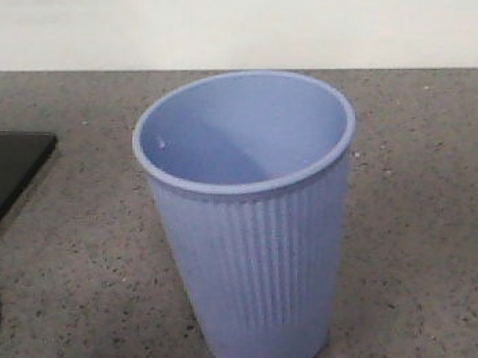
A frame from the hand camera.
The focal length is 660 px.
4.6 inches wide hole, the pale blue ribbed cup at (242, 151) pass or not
yes
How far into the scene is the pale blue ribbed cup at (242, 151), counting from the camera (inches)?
~11.5 inches
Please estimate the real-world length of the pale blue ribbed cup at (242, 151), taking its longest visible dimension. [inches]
~4.8 inches
